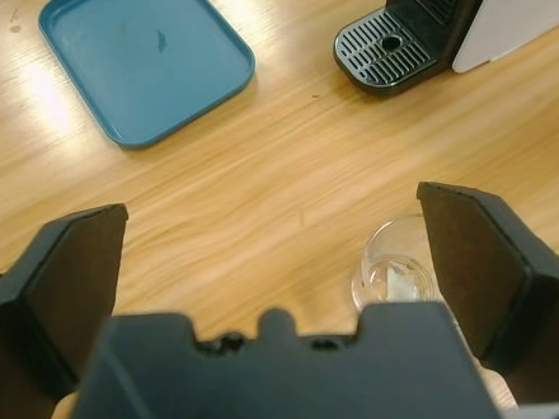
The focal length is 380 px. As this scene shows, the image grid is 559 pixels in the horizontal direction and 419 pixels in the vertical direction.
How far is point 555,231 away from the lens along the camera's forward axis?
1.057ft

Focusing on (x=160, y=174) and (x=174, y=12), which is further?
(x=174, y=12)

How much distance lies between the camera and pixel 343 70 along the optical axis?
37.4 centimetres

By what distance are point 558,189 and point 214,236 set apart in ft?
1.01

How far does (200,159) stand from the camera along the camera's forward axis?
1.212ft

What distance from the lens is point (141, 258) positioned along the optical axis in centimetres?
33.5

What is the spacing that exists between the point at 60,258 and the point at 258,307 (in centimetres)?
24.3

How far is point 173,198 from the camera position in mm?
355

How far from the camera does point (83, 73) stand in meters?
0.42

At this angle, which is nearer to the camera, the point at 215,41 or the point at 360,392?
the point at 360,392

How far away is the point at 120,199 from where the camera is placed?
358 mm

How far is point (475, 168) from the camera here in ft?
1.14

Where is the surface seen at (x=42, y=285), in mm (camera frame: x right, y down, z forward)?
(-48, 15, 76)

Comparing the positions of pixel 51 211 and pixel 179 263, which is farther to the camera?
pixel 51 211

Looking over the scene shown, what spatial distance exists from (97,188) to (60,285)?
312 mm

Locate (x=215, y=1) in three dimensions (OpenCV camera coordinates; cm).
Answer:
(-7.4, -23.8, 44.5)

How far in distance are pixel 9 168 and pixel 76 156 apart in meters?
0.07

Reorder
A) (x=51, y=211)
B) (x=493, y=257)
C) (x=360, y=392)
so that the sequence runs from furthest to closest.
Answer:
(x=51, y=211) → (x=493, y=257) → (x=360, y=392)

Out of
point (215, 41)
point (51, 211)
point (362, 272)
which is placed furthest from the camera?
point (215, 41)

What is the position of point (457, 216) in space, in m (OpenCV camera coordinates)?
(0.047, 0.002, 0.100)

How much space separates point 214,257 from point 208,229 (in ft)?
0.09

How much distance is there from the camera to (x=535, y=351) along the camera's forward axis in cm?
7.7

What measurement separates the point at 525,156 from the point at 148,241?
0.35 metres
